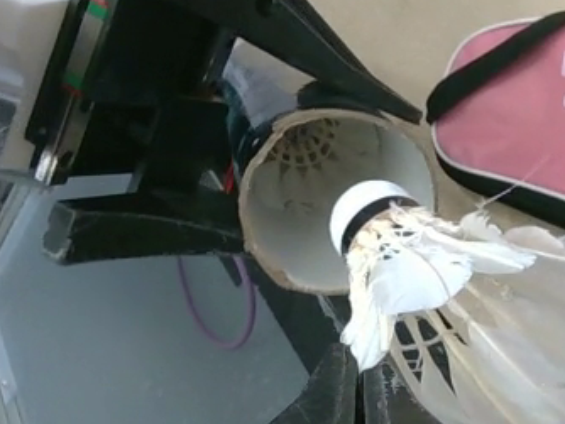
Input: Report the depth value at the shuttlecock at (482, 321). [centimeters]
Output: 14.9 centimeters
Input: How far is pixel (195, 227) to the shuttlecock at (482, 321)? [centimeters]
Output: 13.5 centimeters
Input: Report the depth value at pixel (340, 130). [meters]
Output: 0.239 meters
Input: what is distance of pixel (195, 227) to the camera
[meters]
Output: 0.258 meters
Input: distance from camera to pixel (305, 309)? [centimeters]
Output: 52.3 centimeters
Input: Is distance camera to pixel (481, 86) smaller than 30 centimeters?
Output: no
